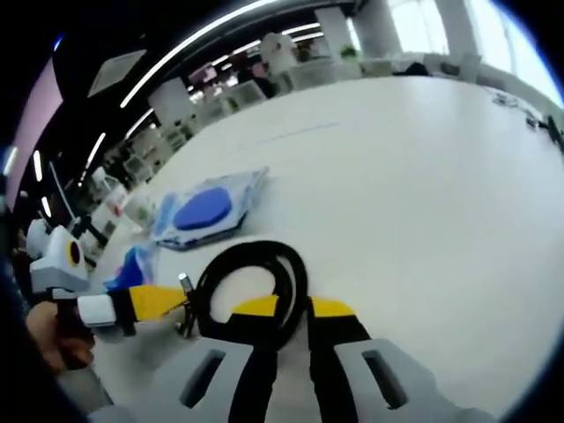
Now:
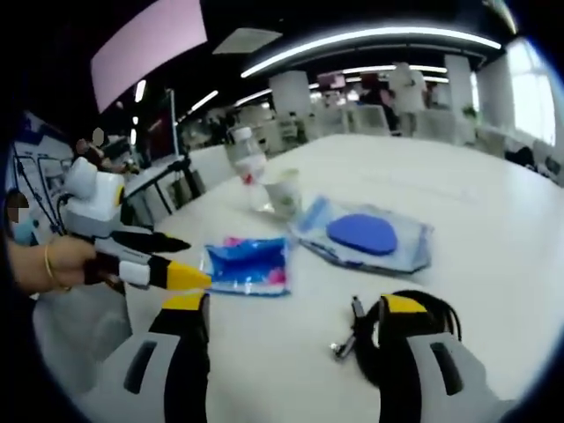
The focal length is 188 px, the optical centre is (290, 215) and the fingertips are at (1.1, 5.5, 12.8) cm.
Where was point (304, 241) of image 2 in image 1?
[160, 242]
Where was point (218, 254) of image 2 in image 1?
[111, 286]
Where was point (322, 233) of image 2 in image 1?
[172, 227]
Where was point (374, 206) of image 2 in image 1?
[210, 179]
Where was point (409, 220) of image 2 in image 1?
[242, 175]
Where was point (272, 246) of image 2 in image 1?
[131, 259]
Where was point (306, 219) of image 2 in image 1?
[159, 222]
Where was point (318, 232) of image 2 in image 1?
[170, 227]
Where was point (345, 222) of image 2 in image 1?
[187, 208]
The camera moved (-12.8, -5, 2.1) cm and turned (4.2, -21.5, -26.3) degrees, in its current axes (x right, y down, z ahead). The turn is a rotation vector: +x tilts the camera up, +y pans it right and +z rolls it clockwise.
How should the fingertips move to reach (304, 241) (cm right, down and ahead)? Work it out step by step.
In image 1: (160, 242)
Lens distortion: too large to triangulate
Depth by eye: about 27.9 cm
Right of the camera = (x - centre x) * depth / focal length = (304 - 290) * 27.9 / 188 = 2.1 cm
Down from the camera = (y - centre y) * depth / focal length = (241 - 215) * 27.9 / 188 = 3.9 cm
Offset = (right, down, depth) - fingertips = (2.1, 3.9, 27.9) - (1.1, 5.5, 12.8) = (1.0, -1.6, 15.1) cm
Would closing now pinch that exact spot? no
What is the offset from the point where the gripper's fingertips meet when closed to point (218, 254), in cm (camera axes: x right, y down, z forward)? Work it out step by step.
In image 1: (111, 286)
Lens distortion: too large to triangulate
Depth by eye: about 25.8 cm
Right of the camera: about -10.5 cm
Down from the camera: about 5.8 cm
Offset = (right, down, depth) - fingertips = (-10.5, 5.8, 25.8) - (1.1, 5.5, 12.8) = (-11.6, 0.3, 13.0) cm
Would closing now pinch that exact spot? no
